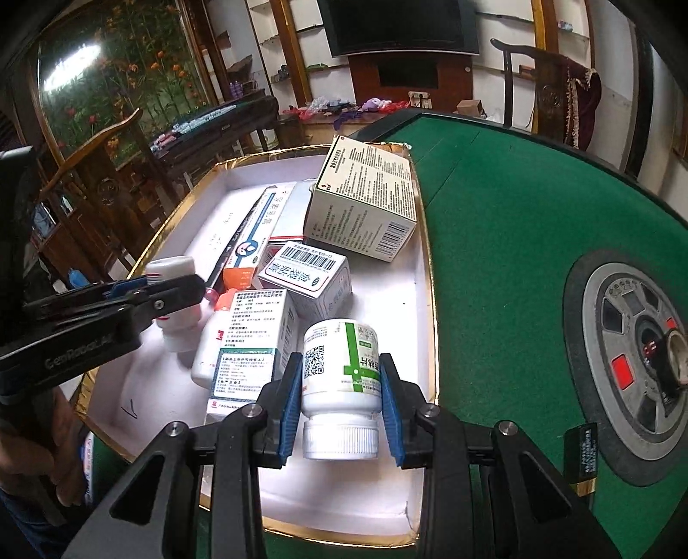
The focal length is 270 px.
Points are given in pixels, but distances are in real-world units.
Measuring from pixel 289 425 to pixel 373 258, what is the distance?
149 millimetres

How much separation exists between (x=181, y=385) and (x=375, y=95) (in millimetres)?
2572

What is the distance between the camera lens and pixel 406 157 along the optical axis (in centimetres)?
22.6

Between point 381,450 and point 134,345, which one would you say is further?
point 381,450

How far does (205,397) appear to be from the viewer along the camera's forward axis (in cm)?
14.8

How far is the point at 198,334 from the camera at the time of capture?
0.158 metres

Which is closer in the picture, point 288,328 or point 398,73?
point 288,328

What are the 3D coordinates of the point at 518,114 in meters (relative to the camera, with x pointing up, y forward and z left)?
(1.327, 1.312, -1.333)

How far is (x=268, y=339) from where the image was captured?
13.1 centimetres

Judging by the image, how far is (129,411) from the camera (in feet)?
0.467

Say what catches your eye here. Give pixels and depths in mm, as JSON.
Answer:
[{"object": "green-labelled white bottle", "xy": [342, 374], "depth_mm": 96}]

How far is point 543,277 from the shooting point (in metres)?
0.169

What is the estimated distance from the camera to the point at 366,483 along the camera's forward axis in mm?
109

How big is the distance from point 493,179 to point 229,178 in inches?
13.09

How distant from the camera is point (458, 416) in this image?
126mm

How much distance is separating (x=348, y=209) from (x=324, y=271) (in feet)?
0.144

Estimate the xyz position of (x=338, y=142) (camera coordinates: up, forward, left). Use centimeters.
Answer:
(12.8, 20.3, 0.2)

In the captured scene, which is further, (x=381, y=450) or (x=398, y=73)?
(x=398, y=73)
